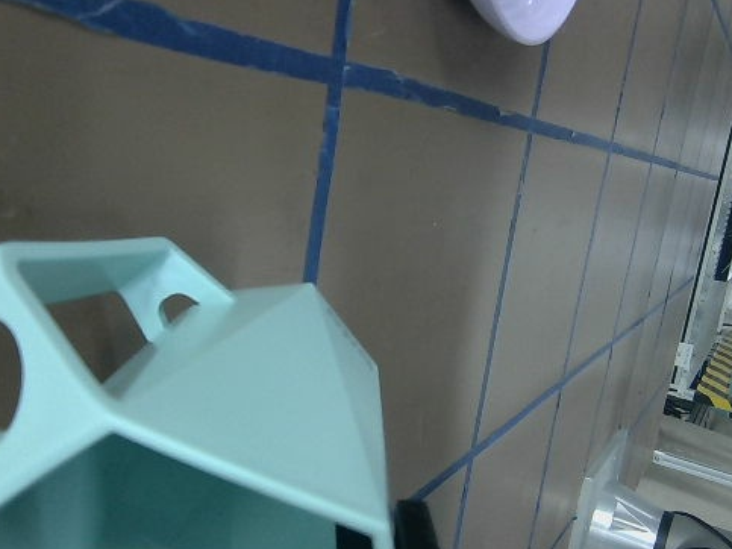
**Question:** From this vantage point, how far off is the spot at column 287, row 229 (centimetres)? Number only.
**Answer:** 26.7

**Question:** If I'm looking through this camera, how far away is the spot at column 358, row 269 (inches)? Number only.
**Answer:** 12.6

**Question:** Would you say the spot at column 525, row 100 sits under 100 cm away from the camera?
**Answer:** yep

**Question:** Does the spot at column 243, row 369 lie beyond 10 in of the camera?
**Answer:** nope

